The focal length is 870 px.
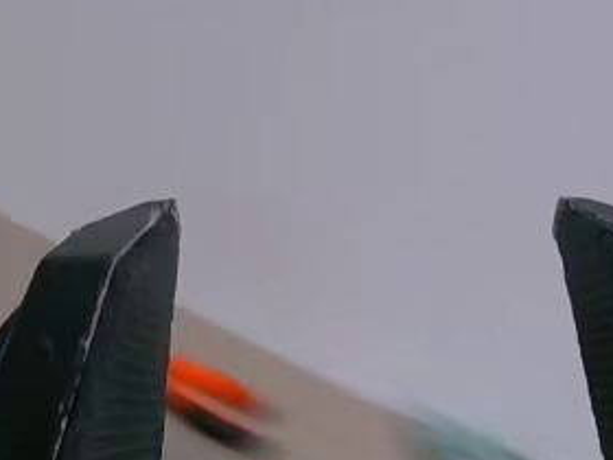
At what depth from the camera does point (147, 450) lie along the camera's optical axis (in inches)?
3.31

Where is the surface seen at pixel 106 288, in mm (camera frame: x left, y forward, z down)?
(17, 74, 5)

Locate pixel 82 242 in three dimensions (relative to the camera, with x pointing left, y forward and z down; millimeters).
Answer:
(22, 83, 1)

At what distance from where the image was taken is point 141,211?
0.10m

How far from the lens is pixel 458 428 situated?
807mm

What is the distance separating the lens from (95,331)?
0.07m

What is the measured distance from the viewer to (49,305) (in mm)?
73

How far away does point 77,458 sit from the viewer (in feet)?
0.21

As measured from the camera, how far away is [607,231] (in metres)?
0.09

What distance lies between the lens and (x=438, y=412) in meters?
0.81

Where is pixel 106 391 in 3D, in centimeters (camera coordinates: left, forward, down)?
(1.6, 7.2, 1.3)

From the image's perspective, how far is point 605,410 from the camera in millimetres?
93
